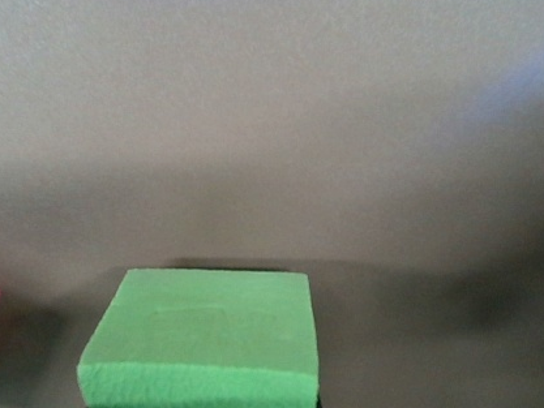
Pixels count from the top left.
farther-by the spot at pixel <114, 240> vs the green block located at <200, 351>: 5.8 centimeters
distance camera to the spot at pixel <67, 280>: 18.7 centimeters
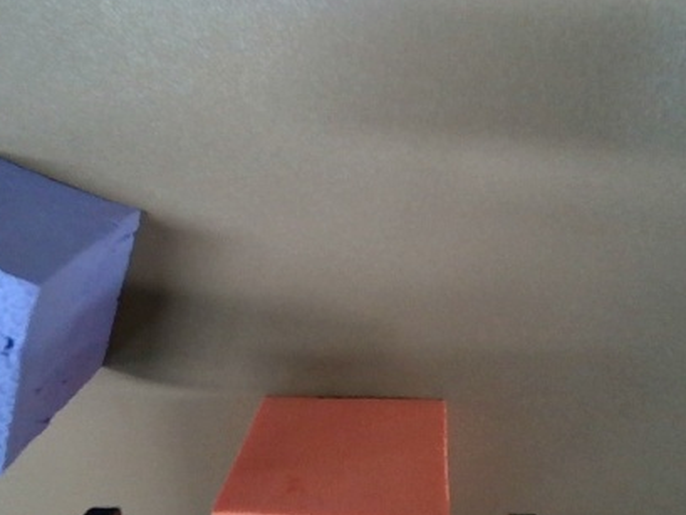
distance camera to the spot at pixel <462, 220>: 19.1 centimeters
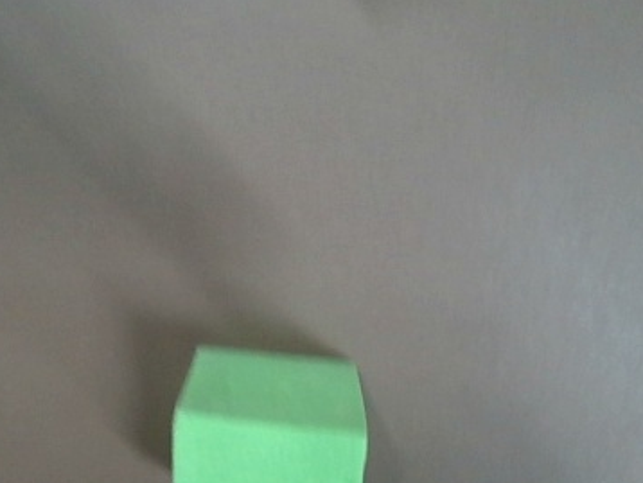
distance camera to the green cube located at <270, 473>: 20.6 centimeters
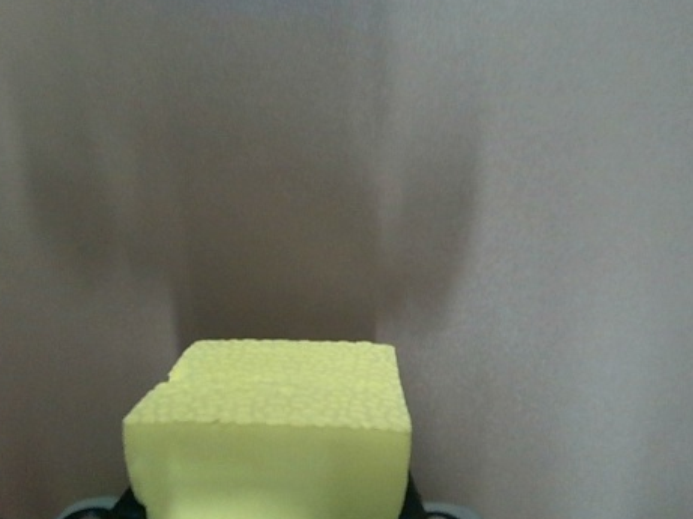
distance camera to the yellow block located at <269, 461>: 11.3 centimeters
